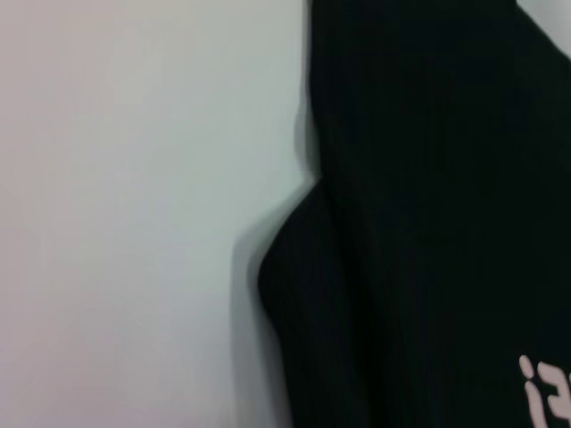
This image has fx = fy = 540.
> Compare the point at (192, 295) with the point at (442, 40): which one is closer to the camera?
the point at (192, 295)
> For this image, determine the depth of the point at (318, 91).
11.6 in
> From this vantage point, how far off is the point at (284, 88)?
10.9 in
